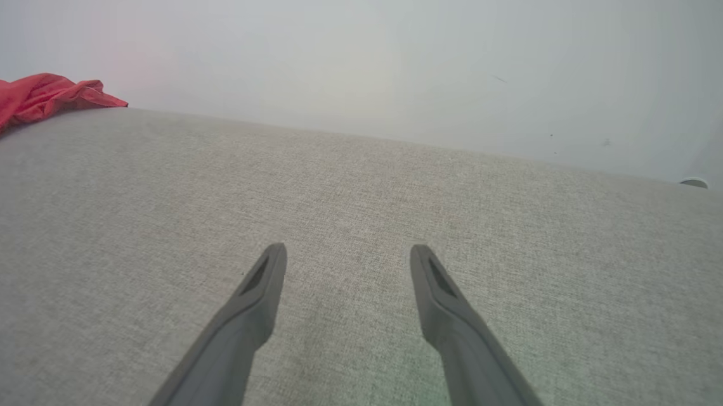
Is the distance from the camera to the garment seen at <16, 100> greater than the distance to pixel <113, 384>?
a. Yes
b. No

a

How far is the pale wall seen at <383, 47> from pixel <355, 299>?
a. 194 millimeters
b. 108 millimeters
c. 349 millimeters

c

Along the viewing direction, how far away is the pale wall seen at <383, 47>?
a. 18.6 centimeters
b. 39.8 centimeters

b

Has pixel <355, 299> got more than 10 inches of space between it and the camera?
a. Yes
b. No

b

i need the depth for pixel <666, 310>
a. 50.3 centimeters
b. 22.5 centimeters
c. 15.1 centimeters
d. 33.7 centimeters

c

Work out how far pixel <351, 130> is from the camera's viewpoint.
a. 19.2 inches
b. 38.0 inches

a

